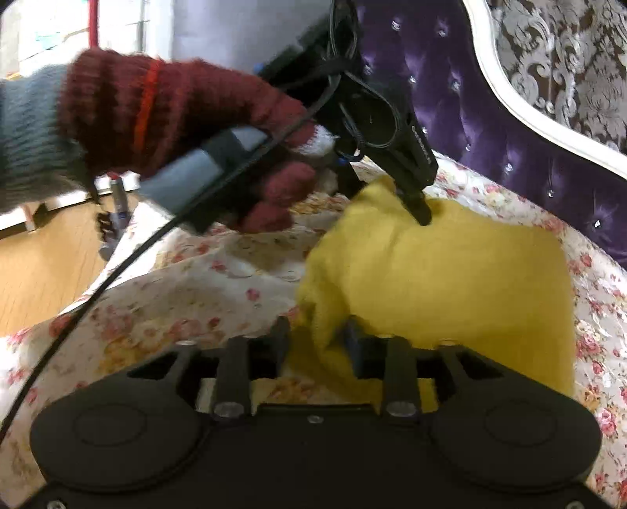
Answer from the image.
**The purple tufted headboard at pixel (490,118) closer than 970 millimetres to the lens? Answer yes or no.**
yes

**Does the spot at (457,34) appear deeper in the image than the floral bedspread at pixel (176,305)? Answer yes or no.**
yes

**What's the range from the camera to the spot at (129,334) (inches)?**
5.0 inches

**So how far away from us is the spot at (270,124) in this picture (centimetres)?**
13.3 centimetres

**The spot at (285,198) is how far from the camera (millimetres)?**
143 millimetres

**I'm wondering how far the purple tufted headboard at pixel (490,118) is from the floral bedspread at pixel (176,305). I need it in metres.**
0.546 metres

